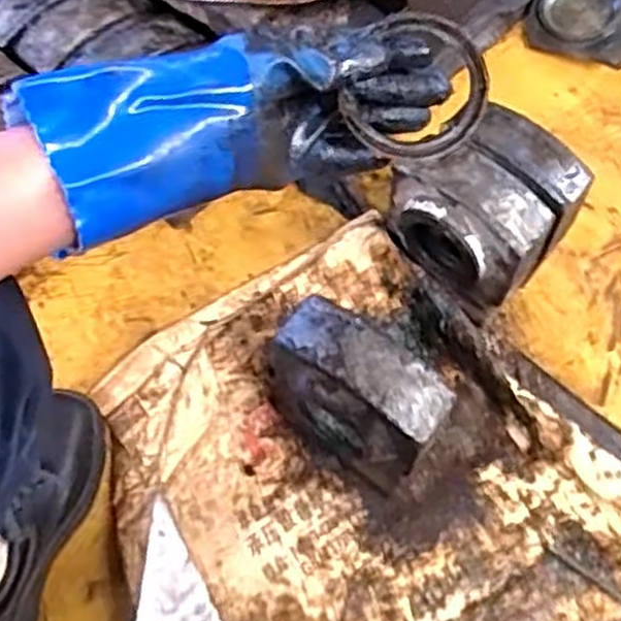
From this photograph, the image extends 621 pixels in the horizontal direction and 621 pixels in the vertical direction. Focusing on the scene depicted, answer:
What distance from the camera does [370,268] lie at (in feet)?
2.794

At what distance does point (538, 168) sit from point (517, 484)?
0.299 m

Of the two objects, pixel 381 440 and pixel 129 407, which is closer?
pixel 381 440

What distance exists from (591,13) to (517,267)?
485mm

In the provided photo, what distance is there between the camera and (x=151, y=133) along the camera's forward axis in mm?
398

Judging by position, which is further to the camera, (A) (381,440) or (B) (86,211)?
(A) (381,440)

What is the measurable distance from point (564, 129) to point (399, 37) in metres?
0.597

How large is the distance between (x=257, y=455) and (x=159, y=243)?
0.275 metres

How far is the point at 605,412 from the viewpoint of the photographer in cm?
81.7

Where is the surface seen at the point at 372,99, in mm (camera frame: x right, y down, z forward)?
(38, -126, 469)

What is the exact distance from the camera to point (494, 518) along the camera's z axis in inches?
30.40

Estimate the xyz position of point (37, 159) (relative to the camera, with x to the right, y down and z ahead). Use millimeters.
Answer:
(-127, -71, 376)

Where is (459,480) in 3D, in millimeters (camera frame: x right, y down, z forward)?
(142, 157, 793)

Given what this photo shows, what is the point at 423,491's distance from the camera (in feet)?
2.585

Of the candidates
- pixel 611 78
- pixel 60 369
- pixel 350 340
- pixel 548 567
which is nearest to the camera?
pixel 350 340

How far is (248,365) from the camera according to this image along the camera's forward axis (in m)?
0.834

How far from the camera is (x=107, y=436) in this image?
0.821m

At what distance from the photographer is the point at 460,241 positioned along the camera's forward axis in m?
0.754

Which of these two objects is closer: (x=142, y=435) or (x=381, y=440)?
(x=381, y=440)

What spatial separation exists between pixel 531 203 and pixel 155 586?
47.6 cm

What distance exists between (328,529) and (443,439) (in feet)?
0.460

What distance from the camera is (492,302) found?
0.827m

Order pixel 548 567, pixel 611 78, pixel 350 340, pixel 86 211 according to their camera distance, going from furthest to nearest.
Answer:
pixel 611 78
pixel 548 567
pixel 350 340
pixel 86 211
